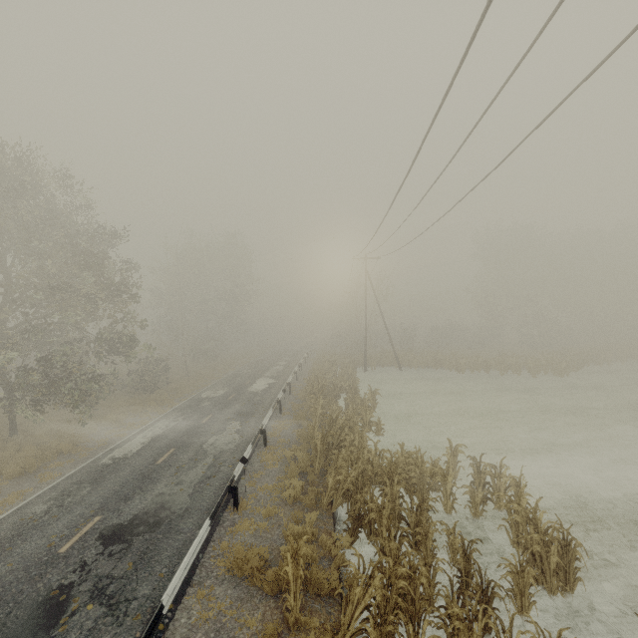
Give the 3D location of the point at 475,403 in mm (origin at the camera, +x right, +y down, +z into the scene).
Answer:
(10912, 5892, 22312)

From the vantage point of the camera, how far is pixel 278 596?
722cm

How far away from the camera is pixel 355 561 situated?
863cm

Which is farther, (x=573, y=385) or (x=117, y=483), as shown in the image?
(x=573, y=385)

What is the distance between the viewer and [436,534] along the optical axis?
9.59m

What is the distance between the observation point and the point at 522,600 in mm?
6730

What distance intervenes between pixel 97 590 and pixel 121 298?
54.1 ft

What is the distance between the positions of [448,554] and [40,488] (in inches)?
591

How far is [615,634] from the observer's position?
6.46 meters

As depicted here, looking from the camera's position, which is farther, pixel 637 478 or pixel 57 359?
pixel 57 359

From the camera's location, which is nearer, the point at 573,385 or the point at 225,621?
the point at 225,621

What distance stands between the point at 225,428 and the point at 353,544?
34.3ft

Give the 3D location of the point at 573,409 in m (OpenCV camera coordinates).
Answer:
(15.82, 5.60, 19.81)

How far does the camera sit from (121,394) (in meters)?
27.8

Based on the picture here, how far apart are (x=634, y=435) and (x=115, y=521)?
22518 millimetres

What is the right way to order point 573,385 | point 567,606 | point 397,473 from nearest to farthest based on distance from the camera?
point 567,606, point 397,473, point 573,385

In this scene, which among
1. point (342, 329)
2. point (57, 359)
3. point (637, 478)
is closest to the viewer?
point (637, 478)

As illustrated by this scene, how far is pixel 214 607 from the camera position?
701 cm

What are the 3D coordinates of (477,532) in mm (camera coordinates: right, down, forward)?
(4756, 6436, 9602)

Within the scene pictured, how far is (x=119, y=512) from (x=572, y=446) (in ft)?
62.1

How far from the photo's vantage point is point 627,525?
9562mm
